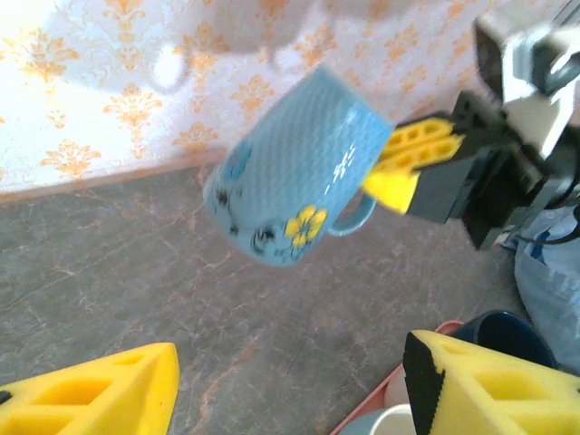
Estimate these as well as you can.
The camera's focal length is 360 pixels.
Q: To aim at the tray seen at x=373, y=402, must I shift up or down in what my camera sees? Return JSON.
A: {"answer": "down"}
Q: Looking at the gripper, is the tray off to its left or its right? Return JSON.
A: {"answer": "right"}
Q: Quick check: fingertips to the tray, along the approach axis, how far? [millimetres] Roughly is fine. Return JSON.
A: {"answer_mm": 179}
Q: how far left or right do the fingers have to go to be in line with the speckled blue ceramic mug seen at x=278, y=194
[millimetres] Roughly is fine. Return JSON. Count right as positive.
A: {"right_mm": -7}
